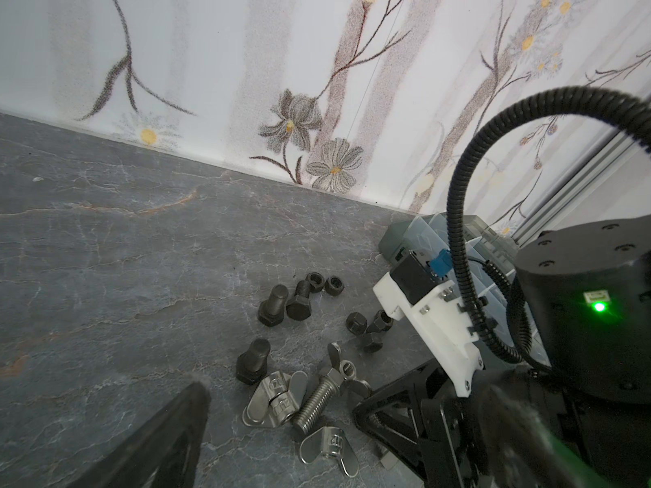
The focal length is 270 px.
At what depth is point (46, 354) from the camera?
0.659ft

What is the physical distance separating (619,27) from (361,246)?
1.890 feet

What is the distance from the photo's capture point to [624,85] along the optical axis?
0.512 meters

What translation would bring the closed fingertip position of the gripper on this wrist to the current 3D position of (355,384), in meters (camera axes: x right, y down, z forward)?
(0.023, 0.074, 0.161)

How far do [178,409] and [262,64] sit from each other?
0.406 meters

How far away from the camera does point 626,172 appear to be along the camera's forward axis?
566 mm

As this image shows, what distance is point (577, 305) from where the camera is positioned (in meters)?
0.108

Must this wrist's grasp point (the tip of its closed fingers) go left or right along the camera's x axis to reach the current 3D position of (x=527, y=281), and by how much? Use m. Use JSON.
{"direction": "right", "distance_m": 0.093}

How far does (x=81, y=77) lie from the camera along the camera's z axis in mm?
353

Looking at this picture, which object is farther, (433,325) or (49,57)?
(49,57)

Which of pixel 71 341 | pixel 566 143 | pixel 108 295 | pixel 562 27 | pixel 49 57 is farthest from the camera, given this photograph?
pixel 566 143

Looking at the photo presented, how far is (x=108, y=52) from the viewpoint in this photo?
34.2 cm

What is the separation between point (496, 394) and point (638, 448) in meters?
0.099

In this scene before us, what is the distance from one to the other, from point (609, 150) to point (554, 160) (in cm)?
11.4

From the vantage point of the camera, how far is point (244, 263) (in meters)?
0.314

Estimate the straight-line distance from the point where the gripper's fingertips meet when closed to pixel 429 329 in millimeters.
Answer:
118

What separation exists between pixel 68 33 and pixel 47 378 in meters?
0.349

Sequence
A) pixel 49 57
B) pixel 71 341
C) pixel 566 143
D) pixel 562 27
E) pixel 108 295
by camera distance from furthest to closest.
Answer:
pixel 566 143
pixel 562 27
pixel 49 57
pixel 108 295
pixel 71 341

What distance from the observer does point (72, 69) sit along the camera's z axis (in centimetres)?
34.7

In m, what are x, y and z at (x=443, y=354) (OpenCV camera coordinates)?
(0.080, 0.069, 0.179)

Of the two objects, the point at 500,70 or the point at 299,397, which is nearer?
the point at 299,397

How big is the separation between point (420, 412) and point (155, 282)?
0.802 feet

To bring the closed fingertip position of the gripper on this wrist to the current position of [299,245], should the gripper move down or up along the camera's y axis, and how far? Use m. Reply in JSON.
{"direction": "up", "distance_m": 0.048}

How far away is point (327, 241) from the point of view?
0.396 metres

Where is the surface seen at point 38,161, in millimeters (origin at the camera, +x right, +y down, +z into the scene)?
(-297, -81, 304)

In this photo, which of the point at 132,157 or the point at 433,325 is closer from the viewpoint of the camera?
the point at 433,325

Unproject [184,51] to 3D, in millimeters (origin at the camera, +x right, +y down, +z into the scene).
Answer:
(-177, -228, 354)
